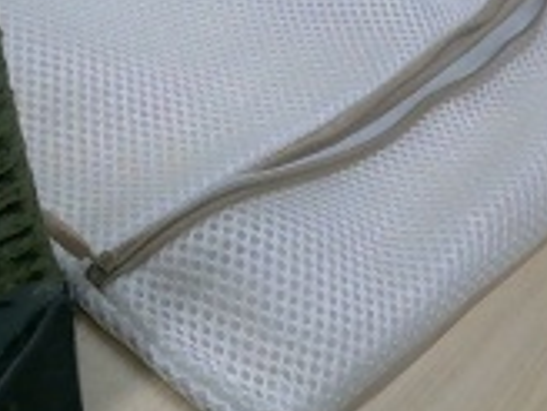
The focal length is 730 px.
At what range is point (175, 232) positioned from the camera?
0.21 m

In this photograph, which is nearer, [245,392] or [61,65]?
[245,392]

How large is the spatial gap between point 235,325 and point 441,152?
0.345 feet

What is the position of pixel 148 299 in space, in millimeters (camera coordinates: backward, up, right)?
(-200, -26, -35)

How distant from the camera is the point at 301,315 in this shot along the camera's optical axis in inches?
7.91

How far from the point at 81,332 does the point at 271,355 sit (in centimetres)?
5.3

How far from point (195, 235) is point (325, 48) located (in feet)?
0.36

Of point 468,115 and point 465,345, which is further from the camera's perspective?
point 468,115

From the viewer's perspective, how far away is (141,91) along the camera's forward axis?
0.810ft

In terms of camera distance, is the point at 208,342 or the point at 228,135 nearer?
the point at 208,342

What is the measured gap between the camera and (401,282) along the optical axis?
0.22 meters

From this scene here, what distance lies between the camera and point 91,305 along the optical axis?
7.86 inches

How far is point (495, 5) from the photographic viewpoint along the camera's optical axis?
0.31m

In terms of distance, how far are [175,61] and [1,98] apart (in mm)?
119

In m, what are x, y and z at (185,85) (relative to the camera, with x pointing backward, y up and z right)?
(-0.254, 0.041, -0.030)

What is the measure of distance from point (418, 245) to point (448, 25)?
0.11 m

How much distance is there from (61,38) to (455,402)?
0.18m

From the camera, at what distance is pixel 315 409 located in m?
0.19

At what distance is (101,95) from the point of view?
0.794 ft

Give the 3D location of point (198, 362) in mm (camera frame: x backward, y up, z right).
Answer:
(-192, -42, -20)

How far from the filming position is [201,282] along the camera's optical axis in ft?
0.66
